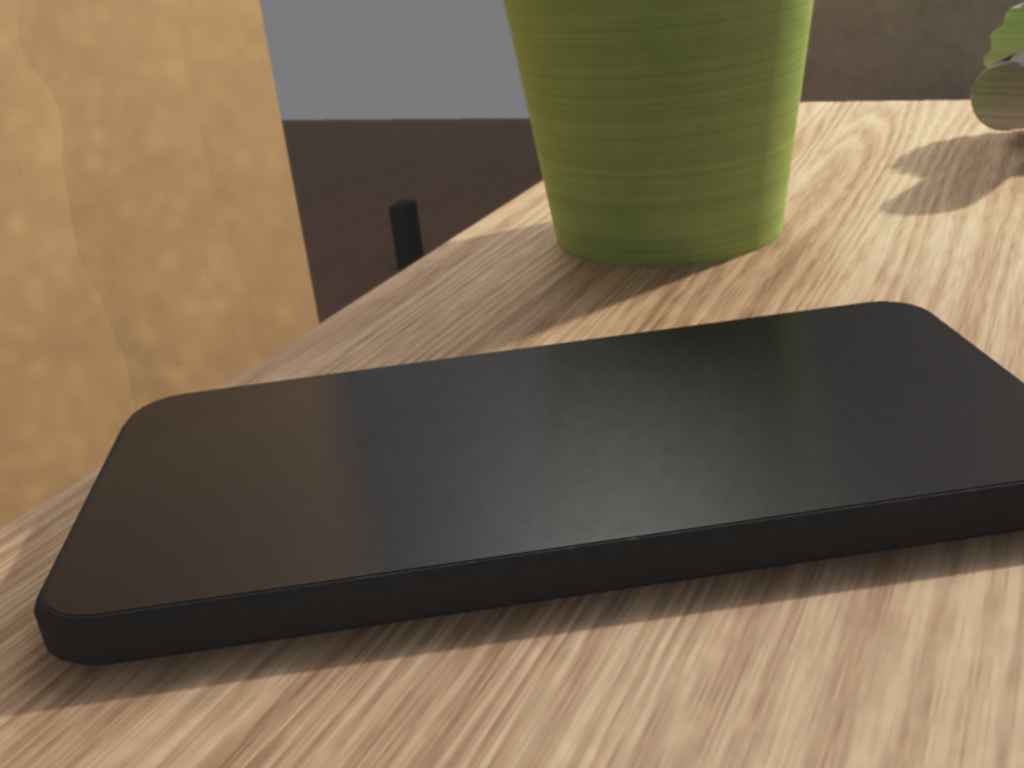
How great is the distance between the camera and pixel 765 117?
10.44 inches

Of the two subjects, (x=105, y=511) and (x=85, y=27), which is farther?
(x=85, y=27)

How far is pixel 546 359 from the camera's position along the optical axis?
212 mm

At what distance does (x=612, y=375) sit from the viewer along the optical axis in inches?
7.96

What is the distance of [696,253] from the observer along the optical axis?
0.906 ft

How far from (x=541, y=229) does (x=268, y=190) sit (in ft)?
0.964

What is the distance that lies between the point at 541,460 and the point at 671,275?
11.1 cm

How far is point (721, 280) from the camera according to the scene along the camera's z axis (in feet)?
0.873

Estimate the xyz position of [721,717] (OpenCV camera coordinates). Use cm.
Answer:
(2.5, 4.0, 13.0)

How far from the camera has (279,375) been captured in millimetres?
240

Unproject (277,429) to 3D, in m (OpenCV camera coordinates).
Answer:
(-0.042, 0.008, 0.196)

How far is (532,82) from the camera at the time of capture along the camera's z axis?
27.5cm

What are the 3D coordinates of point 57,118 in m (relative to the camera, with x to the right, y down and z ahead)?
(-0.187, -0.109, 0.451)

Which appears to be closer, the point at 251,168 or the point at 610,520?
the point at 610,520

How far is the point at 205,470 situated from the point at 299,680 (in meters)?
0.052

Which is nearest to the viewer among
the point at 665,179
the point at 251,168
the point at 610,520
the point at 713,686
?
the point at 713,686

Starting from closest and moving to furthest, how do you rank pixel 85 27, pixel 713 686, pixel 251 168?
pixel 713 686 → pixel 85 27 → pixel 251 168

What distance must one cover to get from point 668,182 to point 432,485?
4.93 inches

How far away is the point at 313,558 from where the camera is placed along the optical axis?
0.156 m

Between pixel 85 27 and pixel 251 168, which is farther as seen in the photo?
pixel 251 168

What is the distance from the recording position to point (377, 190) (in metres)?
4.245

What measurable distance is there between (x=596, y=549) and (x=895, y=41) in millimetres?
655

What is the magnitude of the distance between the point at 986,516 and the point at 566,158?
152 mm
